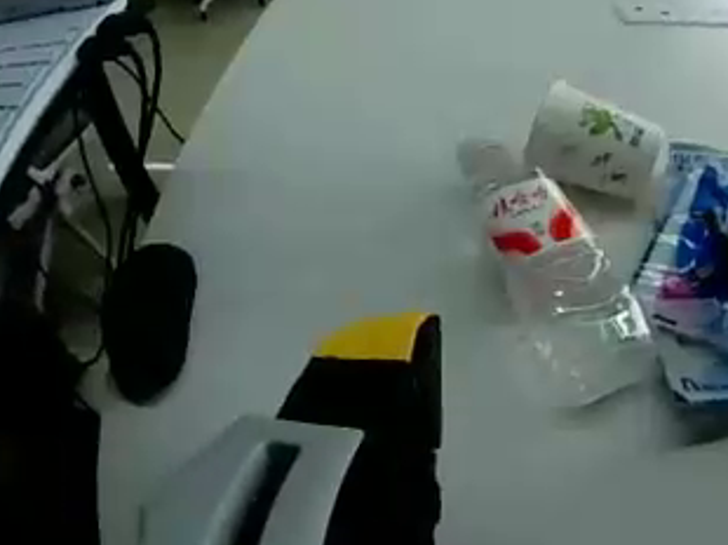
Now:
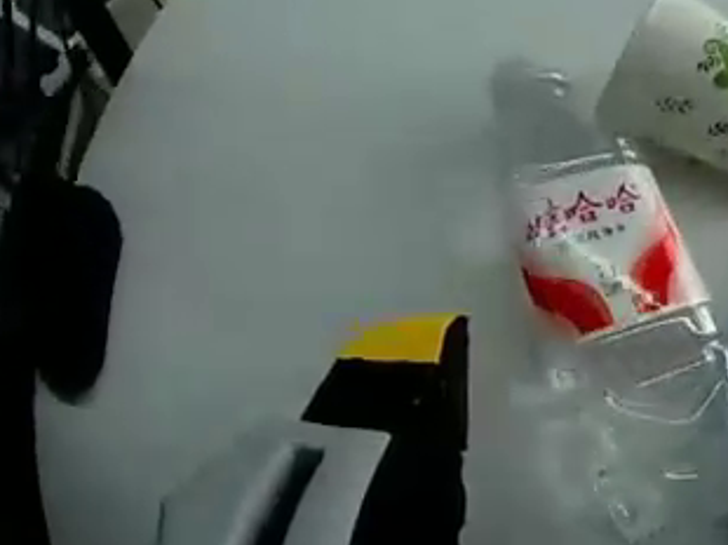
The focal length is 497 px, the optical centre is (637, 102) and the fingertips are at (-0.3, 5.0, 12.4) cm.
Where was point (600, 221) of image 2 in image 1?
[530, 203]
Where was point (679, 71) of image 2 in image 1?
[568, 130]
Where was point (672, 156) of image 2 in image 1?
[578, 189]
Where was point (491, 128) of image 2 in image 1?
[461, 185]
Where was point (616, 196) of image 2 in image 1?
[537, 191]
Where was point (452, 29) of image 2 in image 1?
[421, 128]
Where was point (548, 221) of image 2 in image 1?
[502, 208]
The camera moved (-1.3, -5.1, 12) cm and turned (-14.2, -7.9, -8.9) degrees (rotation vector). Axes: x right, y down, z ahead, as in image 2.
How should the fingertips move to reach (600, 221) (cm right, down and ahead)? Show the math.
Same point in image 1: (530, 203)
Lens distortion: small
Without the rotation = (530, 203) rotated by (14.2, 7.9, 8.9) degrees = (597, 66)
Parallax in y = 66 - 221 = -155 px
Pixels from centre = 66 - 102 = -36 px
Depth = (focal length × move down - pixels from centre × move ahead) / parallax = (497 × (-5.1) - (-36) × 12) / (-155) = (-2534.7 - (-432)) / (-155) = -2102.7 / (-155) = 13.6 cm
Right of the camera = (x - centre x) × depth / focal length = (600 - 637) × 13.6 / 497 = -1.0 cm
Down from the camera = (y - centre y) × depth / focal length = (221 - 102) × 13.6 / 497 = 3.3 cm
Offset = (right, down, depth) - fingertips = (-1.0, 3.3, 13.6) - (-0.3, 5.0, 12.4) = (-0.7, -1.7, 1.2) cm
If I closed now, would that point be between the fingertips? maybe
